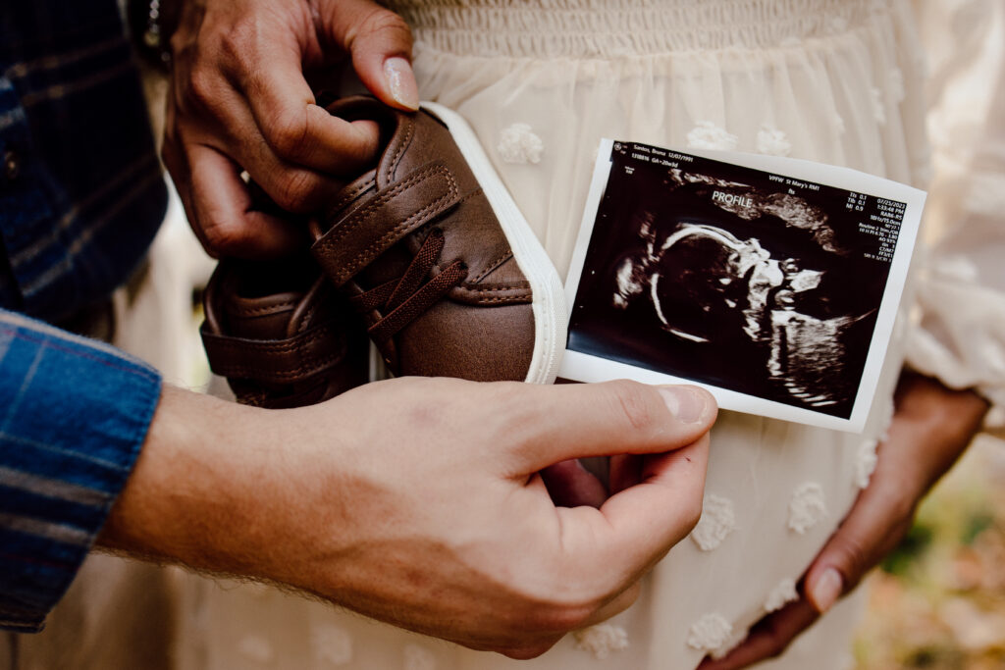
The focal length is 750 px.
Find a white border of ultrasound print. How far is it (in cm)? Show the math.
Pixel: (724, 394)
Endpoints: (571, 310), (909, 265)
Size in the image = √((909 - 571)² + (310 - 265)²) = 341 px
Real size ≈ 10.2 cm
Depth = focal length · real size / size in the image = 750 · 10.2 / 341 = 22.4 cm
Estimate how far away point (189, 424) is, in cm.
18.9
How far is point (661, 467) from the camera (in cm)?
21.1
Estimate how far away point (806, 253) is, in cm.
22.0
